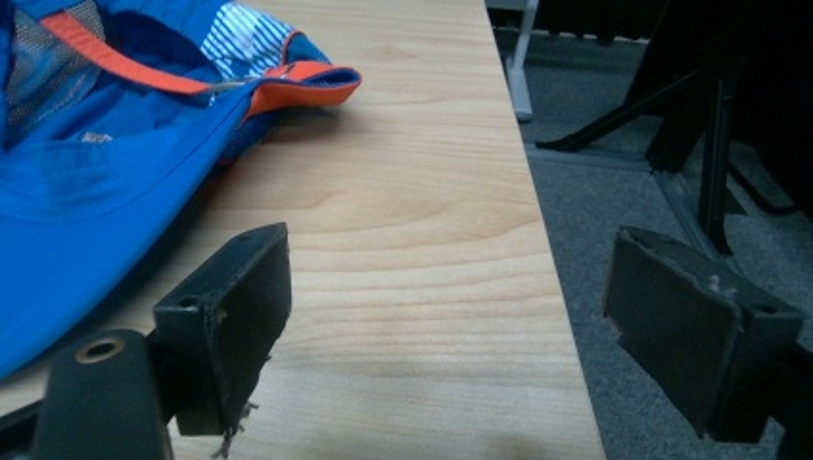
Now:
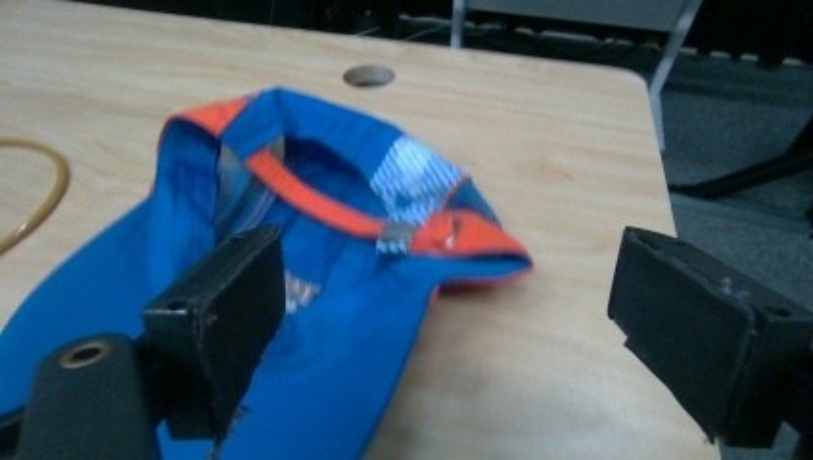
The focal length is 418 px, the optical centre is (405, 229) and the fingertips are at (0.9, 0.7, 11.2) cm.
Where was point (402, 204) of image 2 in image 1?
[238, 68]
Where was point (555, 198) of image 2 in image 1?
[399, 70]
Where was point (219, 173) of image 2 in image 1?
[15, 53]
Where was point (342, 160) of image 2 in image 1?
[171, 34]
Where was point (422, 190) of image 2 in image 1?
[256, 48]
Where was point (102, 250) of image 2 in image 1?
out of view
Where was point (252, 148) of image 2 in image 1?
[47, 10]
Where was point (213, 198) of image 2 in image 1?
[4, 70]
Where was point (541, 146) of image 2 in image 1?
[387, 37]
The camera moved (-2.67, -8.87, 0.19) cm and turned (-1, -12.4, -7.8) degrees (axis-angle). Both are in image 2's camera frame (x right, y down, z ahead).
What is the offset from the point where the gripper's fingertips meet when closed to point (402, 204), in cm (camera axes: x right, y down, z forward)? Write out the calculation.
In image 1: (238, 68)
Lens distortion: small
Without the rotation = (238, 68) rotated by (1, 12.4, 7.8) degrees = (357, 54)
Parallax in y = 54 - 204 = -150 px
Pixels from centre = 54 - 229 = -175 px
Depth = (focal length · move down - pixels from centre · move ahead) / parallax = (418 · (-8.87) - (-175) · 0.19) / (-150) = (-3707.66 - (-33.25)) / (-150) = -3674.41 / (-150) = 24.5 cm
Right of the camera = (x - centre x) · depth / focal length = (402 - 405) · 24.5 / 418 = -0.2 cm
Down from the camera = (y - centre y) · depth / focal length = (204 - 229) · 24.5 / 418 = -1.5 cm
From the fingertips = (right, down, depth) - fingertips = (-0.2, -1.5, 24.5) - (0.9, 0.7, 11.2) = (-1.1, -2.2, 13.3) cm
Would the fingertips close on that exact spot? no
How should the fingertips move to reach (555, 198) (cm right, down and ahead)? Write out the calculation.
In image 1: (399, 70)
Lens distortion: small
Without the rotation = (399, 70) rotated by (1, 12.4, 7.8) degrees = (514, 64)
Parallax in y = 64 - 198 = -134 px
Pixels from centre = 64 - 229 = -165 px
Depth = (focal length · move down - pixels from centre · move ahead) / parallax = (418 · (-8.87) - (-165) · 0.19) / (-134) = (-3707.66 - (-31.35)) / (-134) = -3676.31 / (-134) = 27.4 cm
Right of the camera = (x - centre x) · depth / focal length = (555 - 405) · 27.4 / 418 = 9.8 cm
Down from the camera = (y - centre y) · depth / focal length = (198 - 229) · 27.4 / 418 = -2.0 cm
From the fingertips = (right, down, depth) - fingertips = (9.8, -2.0, 27.4) - (0.9, 0.7, 11.2) = (8.9, -2.7, 16.2) cm
Would the fingertips close on that exact spot? no
